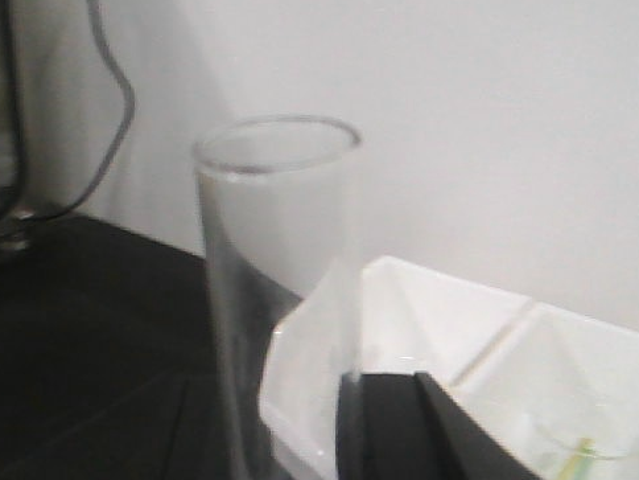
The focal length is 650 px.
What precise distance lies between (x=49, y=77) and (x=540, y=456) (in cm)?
84.7

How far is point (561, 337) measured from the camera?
1.946ft

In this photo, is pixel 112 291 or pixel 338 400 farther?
pixel 112 291

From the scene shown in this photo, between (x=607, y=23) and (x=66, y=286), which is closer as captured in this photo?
(x=607, y=23)

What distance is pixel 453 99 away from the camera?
66.2 cm

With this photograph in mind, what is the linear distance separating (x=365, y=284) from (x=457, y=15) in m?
0.276

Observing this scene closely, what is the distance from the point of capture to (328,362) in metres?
0.098

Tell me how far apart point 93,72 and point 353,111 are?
1.534ft

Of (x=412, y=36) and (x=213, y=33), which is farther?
(x=213, y=33)

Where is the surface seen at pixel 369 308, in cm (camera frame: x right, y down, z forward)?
(5.0, 6.9, 65.7)

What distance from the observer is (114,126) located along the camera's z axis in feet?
3.254

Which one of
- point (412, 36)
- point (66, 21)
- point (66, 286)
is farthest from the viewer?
point (66, 21)

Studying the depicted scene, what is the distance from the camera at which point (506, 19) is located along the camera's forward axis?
24.08 inches

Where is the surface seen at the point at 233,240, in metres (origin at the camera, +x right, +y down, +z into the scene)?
(-0.011, 0.000, 0.087)

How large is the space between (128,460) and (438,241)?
0.646 meters

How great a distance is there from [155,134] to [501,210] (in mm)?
519

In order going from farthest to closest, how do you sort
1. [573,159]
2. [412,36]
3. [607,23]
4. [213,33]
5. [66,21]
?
[66,21] > [213,33] > [412,36] > [573,159] > [607,23]

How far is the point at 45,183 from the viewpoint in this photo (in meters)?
1.081

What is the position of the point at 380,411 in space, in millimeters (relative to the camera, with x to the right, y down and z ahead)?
(9, 25, 97)

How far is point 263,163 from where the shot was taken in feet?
0.297

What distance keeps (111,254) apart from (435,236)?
528mm

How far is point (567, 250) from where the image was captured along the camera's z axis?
2.086ft

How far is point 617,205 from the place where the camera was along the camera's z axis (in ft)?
1.965
